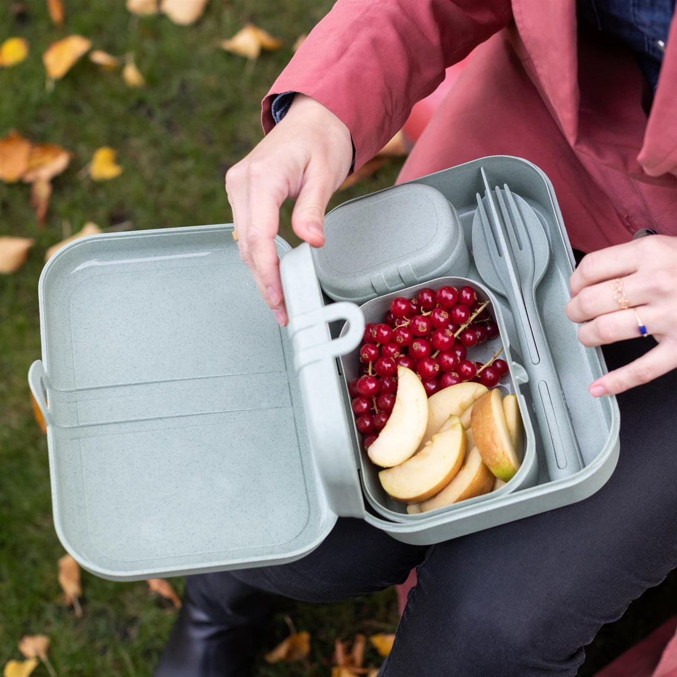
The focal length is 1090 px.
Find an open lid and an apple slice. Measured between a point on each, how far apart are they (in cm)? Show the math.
Open lid: pixel (172, 410), depth: about 74.4 cm
Apple slice: pixel (402, 422), depth: about 68.5 cm
Difference across the image: about 15.4 cm
Depth difference = 74.4 - 68.5 = 5.9 cm
Straight-line distance = sqrt(difference across the image^2 + depth difference^2) = sqrt(15.4^2 + 5.9^2) = 16.5 cm
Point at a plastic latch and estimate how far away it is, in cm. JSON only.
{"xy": [331, 344], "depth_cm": 60.1}
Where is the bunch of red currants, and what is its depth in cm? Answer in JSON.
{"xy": [422, 351], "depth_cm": 72.5}
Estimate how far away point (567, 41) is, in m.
0.632
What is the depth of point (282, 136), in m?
0.710
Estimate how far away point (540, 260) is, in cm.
73.5
